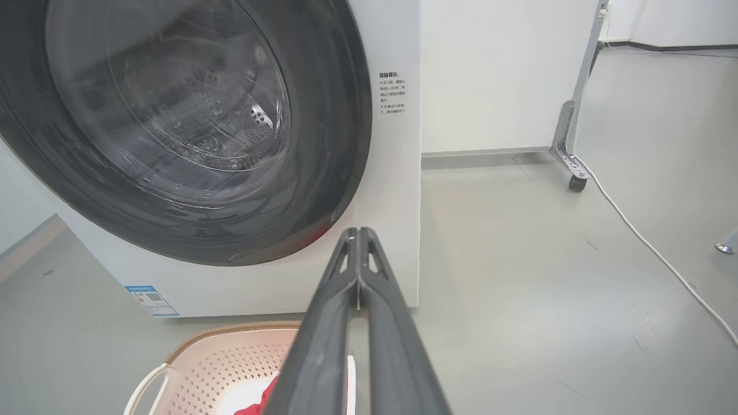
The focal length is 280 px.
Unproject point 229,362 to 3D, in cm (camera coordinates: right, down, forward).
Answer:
(-24.1, 23.0, 48.4)

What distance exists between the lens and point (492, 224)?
2.806 ft

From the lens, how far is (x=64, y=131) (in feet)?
1.21

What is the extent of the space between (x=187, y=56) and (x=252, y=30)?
10.8cm

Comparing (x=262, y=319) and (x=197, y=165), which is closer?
(x=197, y=165)

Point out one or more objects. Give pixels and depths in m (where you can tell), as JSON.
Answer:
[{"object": "white cable", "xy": [651, 248]}, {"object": "caster", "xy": [577, 183], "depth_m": 0.902}, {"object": "text sticker", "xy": [392, 93], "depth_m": 0.351}]

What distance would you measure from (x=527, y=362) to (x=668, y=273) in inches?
17.33

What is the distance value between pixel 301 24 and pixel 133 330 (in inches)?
31.45

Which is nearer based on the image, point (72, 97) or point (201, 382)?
point (72, 97)

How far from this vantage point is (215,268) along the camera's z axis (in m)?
0.54

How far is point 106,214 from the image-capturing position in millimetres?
434

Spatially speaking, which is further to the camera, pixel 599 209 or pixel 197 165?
pixel 599 209

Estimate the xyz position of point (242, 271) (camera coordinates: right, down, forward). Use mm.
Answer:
(-245, 81, 545)

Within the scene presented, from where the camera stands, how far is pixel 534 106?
0.93m

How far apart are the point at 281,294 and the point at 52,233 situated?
1.23 meters

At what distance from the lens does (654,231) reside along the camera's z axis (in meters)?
0.73

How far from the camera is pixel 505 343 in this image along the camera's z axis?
1.841ft

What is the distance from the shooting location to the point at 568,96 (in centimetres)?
89.9
